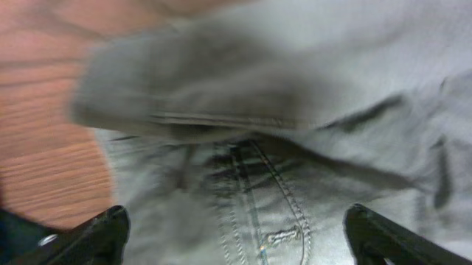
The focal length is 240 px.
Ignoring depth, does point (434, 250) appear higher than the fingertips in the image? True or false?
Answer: False.
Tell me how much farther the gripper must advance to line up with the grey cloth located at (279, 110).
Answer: About 12.4 centimetres, forward only.
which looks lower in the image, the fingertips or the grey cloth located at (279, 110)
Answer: In the image, the fingertips appear lower than the grey cloth located at (279, 110).
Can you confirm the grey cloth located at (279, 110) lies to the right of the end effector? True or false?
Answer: true
